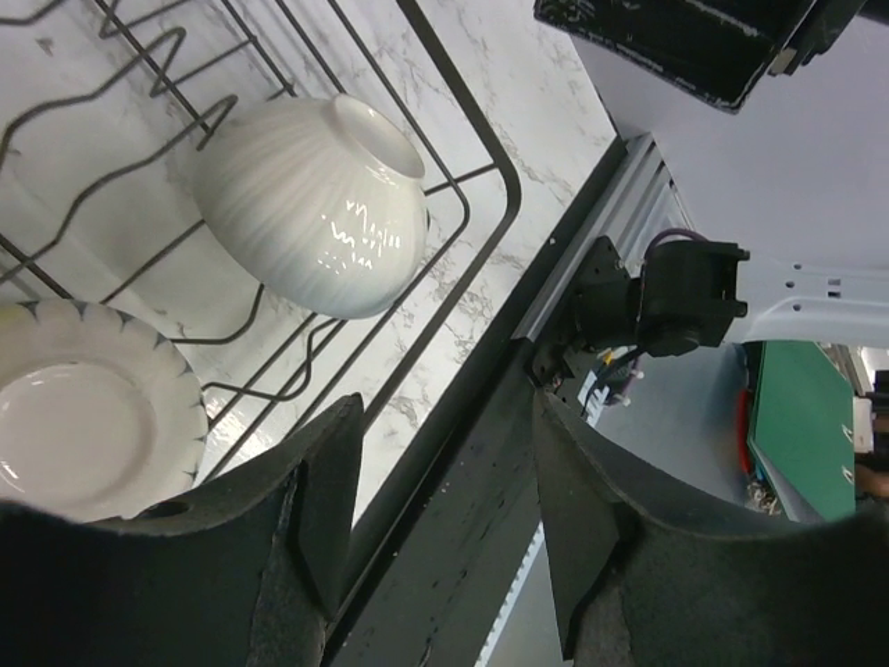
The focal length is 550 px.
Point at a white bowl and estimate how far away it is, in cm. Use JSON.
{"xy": [310, 193], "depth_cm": 22.3}
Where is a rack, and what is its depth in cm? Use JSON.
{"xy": [156, 56], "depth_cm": 29.2}
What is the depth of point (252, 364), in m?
0.312
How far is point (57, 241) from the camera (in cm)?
25.3
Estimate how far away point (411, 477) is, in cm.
39.2
